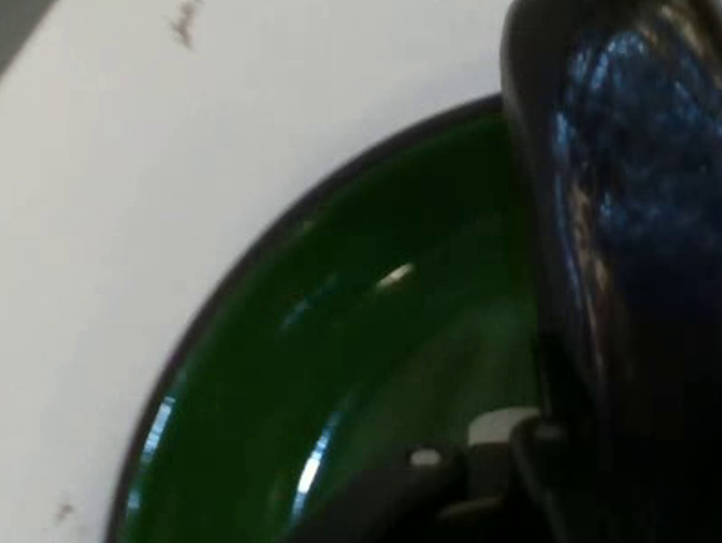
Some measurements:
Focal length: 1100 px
Measure the spot at 110,19 to the spot at 509,207, straight line. Give it in cm. Reply in plain English.
Going straight from the spot at 110,19 to the spot at 509,207 covers 13.4 cm.
Guess how far the spot at 110,19 is from the lens. Give it in cm. Reply in plain English.
The spot at 110,19 is at a depth of 32.0 cm.
40 cm — is the spot at 686,165 closer than that to the camera? (Y/N)
Y.
